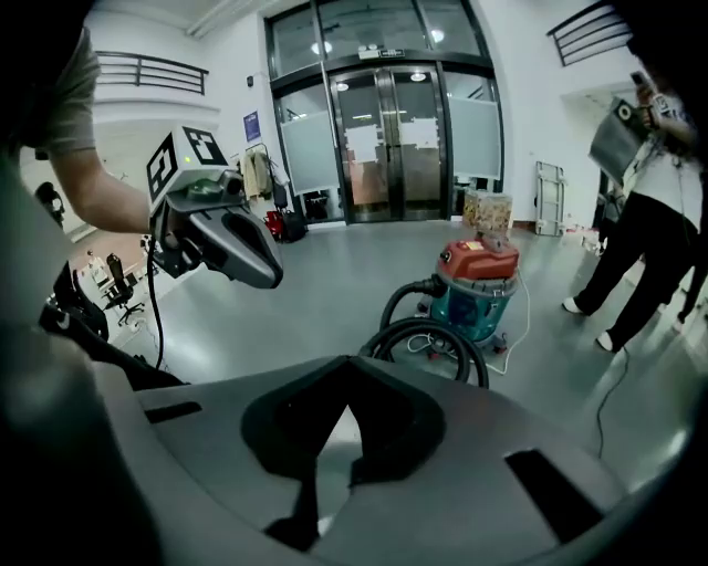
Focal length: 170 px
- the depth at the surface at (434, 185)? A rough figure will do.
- 2.3 metres
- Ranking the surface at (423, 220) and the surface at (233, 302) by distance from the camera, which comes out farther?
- the surface at (423, 220)
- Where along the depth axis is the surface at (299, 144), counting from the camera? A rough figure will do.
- 2.4 metres
